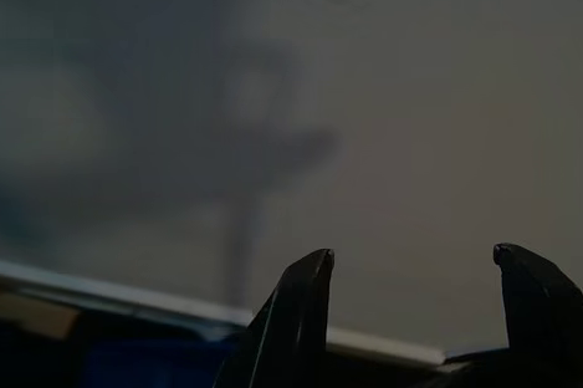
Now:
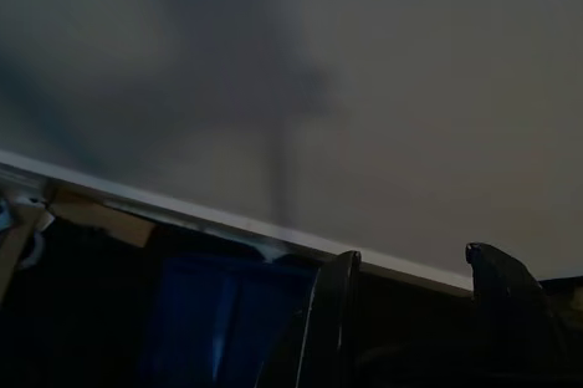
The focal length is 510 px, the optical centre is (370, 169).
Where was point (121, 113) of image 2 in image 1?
[32, 190]
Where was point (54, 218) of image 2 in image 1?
out of view
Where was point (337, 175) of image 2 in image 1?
[286, 249]
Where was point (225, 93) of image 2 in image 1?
[155, 163]
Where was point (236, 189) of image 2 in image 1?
[173, 268]
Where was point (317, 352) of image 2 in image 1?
on the gripper
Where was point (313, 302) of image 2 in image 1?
on the gripper
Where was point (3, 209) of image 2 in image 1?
out of view
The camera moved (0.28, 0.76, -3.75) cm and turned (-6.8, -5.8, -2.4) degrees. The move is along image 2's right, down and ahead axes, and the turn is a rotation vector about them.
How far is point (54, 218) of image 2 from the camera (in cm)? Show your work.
Same point in image 1: out of view, so can't triangulate
Estimated depth ≈ 70.0 cm
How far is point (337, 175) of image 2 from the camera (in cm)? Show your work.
Same point in image 1: (286, 249)
Lens distortion: small
Without the rotation = (286, 249) rotated by (6.8, 5.8, 2.4) degrees = (337, 185)
Disparity in y = 185 - 175 = 10 px
Pixels from centre = 185 - 169 = 16 px
Depth = (focal length × move down - pixels from centre × move ahead) / disparity = (510 × 0.76 - 16 × (-3.75)) / 10 = (387.6 - (-60)) / 10 = 447.6 / 10 = 44.8 cm
